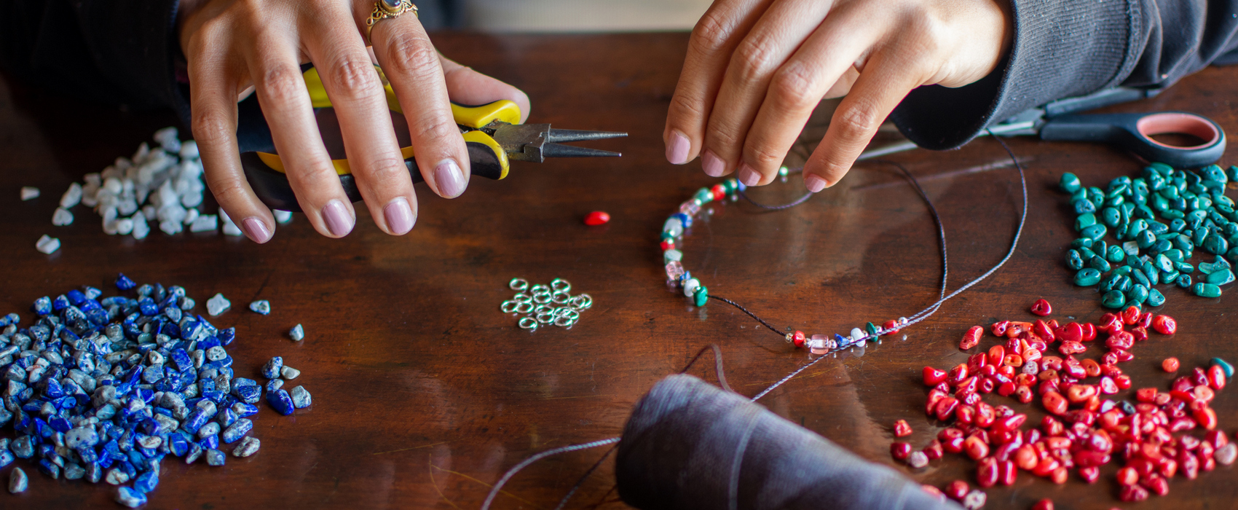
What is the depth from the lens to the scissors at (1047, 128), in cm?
58.8
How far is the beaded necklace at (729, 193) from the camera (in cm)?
53.9
